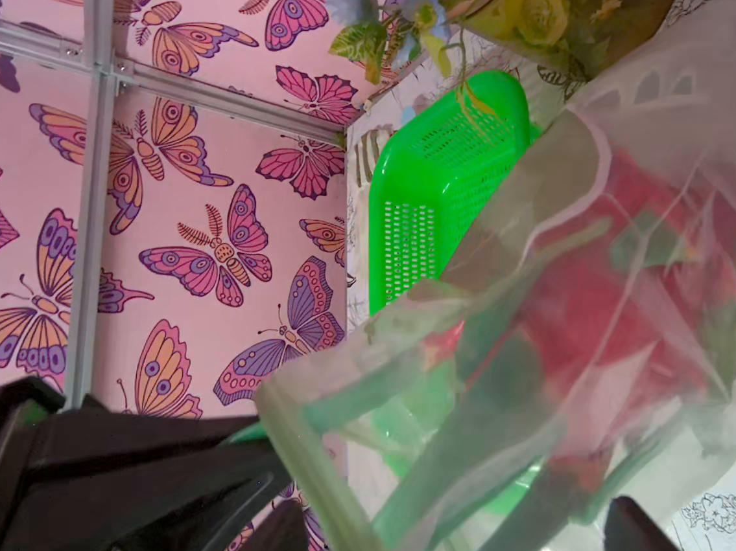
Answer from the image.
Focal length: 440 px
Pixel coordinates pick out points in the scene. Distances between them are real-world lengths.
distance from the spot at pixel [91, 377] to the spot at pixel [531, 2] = 75 cm
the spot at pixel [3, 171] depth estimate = 74 cm
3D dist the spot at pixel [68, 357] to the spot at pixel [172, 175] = 31 cm
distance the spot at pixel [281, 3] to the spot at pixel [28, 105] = 41 cm
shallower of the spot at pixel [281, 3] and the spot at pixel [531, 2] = the spot at pixel [531, 2]
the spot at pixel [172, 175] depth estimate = 84 cm
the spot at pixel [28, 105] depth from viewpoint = 76 cm
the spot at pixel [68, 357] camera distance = 73 cm
